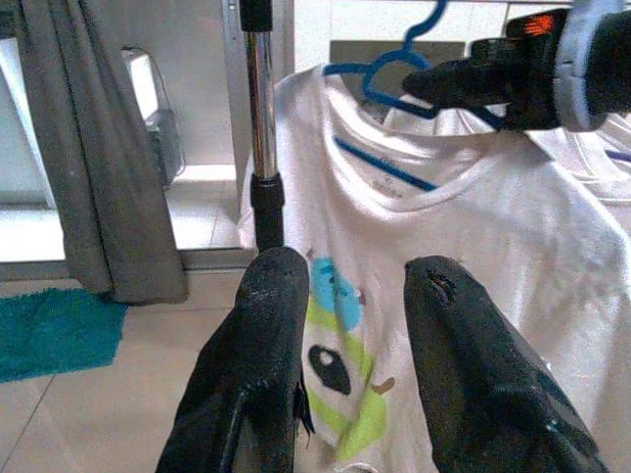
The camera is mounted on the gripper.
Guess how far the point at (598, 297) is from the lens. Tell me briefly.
The camera is 25.8 centimeters from the point at (598, 297).
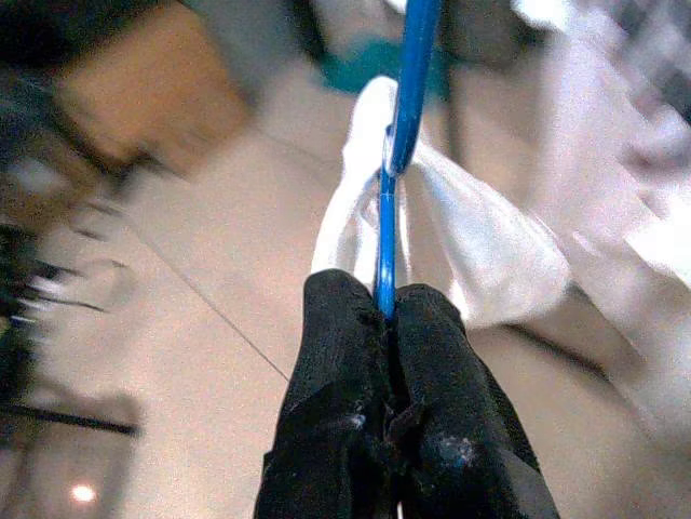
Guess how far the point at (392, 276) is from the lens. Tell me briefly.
The camera is 9.3 centimeters from the point at (392, 276).
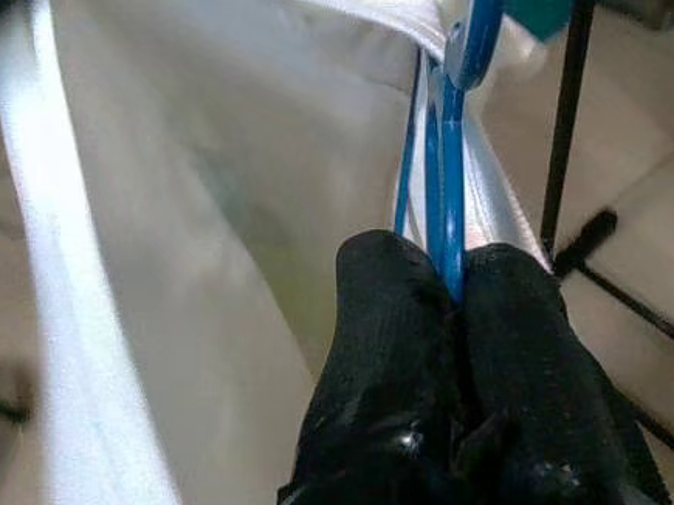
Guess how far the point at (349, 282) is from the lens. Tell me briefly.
The camera is 8.4 centimeters from the point at (349, 282).
